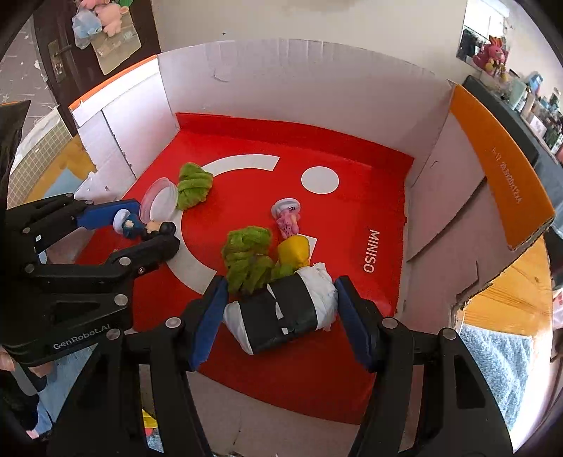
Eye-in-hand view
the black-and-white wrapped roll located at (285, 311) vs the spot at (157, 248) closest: The black-and-white wrapped roll located at (285, 311)
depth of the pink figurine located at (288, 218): 14.2 cm
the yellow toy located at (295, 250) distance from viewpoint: 12.6 cm
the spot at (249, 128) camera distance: 20.2 cm
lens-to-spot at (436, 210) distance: 11.8 cm
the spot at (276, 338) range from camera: 9.5 cm
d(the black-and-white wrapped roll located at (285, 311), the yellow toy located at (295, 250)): 3.8 cm
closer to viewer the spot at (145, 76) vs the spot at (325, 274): The spot at (325, 274)
